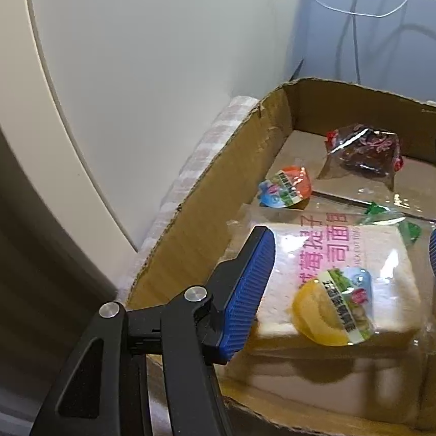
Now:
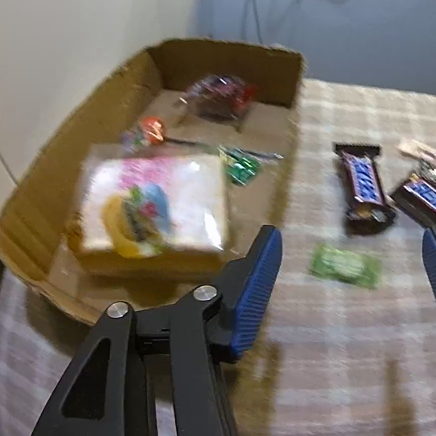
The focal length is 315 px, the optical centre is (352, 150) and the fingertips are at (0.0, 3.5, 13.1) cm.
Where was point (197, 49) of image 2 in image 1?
[341, 93]
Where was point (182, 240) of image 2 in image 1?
[383, 323]
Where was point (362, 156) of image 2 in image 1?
out of view
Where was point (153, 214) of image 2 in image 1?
[363, 299]
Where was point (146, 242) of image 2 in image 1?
[356, 330]
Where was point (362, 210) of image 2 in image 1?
out of view
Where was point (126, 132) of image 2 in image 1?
[266, 182]
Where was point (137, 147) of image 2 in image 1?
[285, 202]
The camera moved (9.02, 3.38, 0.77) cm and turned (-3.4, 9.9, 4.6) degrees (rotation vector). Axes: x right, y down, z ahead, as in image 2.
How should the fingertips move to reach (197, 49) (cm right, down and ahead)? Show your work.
In image 1: (341, 93)
Lens distortion: too large to triangulate
Depth ≈ 27.6 cm
Right of the camera ≈ -15.5 cm
Down from the camera ≈ -10.1 cm
Offset = (right, down, depth) - fingertips = (-15.5, -10.1, 27.6) - (0.0, 3.5, 13.1) = (-15.5, -13.6, 14.5) cm
Would the fingertips close on that exact spot? no
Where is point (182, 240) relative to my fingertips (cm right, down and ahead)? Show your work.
In image 1: (383, 323)
Lens distortion: too large to triangulate
Depth ≈ 15.1 cm
Right of the camera ≈ -9.5 cm
Down from the camera ≈ 5.0 cm
Offset = (right, down, depth) - fingertips = (-9.5, 5.0, 15.1) - (0.0, 3.5, 13.1) = (-9.5, 1.5, 2.0) cm
Would the fingertips close on that exact spot? no
